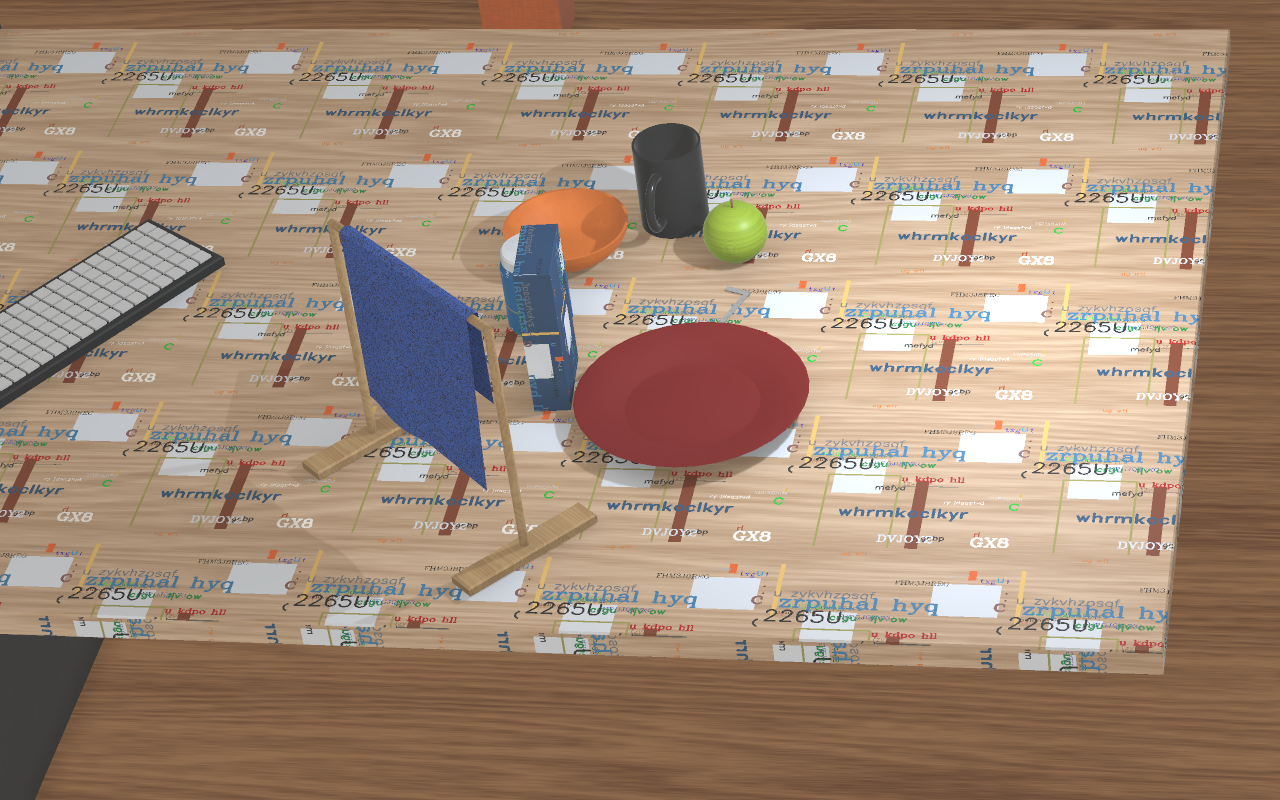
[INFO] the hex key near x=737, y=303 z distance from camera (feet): 13.4
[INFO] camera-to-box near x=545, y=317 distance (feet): 12.8
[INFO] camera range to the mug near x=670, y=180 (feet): 13.7
